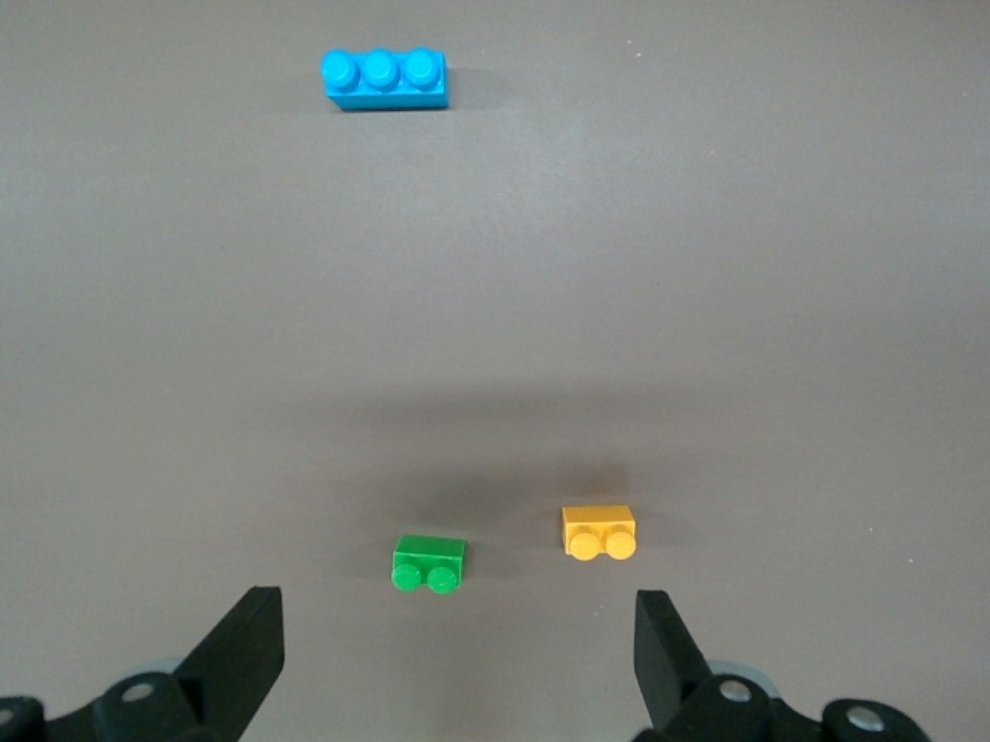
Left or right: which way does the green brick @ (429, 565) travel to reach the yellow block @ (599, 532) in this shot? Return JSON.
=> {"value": "right"}
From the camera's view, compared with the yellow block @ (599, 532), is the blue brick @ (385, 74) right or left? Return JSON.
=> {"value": "left"}
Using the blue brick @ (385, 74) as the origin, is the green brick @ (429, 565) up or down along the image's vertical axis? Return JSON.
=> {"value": "down"}
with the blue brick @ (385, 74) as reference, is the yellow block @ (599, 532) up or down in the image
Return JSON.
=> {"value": "down"}
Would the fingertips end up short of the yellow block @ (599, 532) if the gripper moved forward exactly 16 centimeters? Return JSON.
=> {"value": true}
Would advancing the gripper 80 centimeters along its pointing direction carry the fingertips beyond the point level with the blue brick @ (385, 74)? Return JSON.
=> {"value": true}
